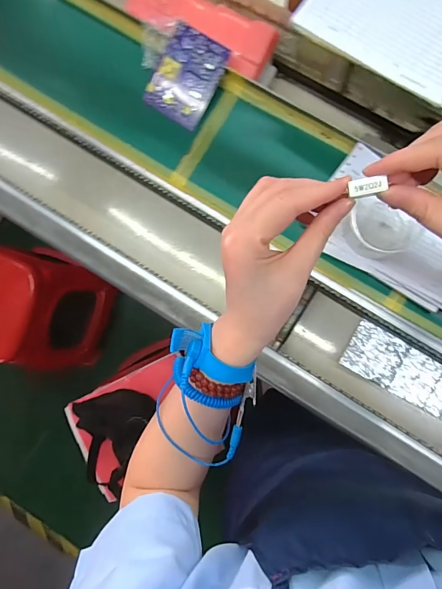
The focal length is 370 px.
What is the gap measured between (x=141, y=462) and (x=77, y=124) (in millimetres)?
533

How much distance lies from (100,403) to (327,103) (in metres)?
0.755

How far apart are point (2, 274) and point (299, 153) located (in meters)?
0.776

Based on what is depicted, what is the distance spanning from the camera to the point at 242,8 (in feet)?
1.984

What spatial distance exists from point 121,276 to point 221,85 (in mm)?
336

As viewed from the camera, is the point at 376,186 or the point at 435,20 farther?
the point at 435,20

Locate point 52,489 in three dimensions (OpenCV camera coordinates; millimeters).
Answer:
(-623, 722, 1342)

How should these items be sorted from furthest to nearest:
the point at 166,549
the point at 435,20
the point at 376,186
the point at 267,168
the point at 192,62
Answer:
1. the point at 267,168
2. the point at 192,62
3. the point at 435,20
4. the point at 166,549
5. the point at 376,186

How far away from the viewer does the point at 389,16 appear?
0.470 metres

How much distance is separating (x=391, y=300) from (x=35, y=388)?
4.237ft

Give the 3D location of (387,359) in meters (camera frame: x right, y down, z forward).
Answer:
(0.292, 0.114, 0.651)

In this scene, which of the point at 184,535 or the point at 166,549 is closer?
the point at 166,549

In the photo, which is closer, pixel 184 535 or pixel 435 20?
pixel 184 535

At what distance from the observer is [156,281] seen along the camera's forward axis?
23.08 inches

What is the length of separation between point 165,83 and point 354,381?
1.938ft

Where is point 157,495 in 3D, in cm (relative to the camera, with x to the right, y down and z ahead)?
(-5.3, 17.0, 30.6)

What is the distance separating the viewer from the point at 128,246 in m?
0.696

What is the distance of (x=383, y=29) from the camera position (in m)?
0.466

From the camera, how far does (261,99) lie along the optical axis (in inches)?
23.29

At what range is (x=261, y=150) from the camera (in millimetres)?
639

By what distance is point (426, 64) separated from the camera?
45.1cm

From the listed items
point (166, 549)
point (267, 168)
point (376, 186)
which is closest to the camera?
point (376, 186)

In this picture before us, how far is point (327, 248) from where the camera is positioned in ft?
1.843
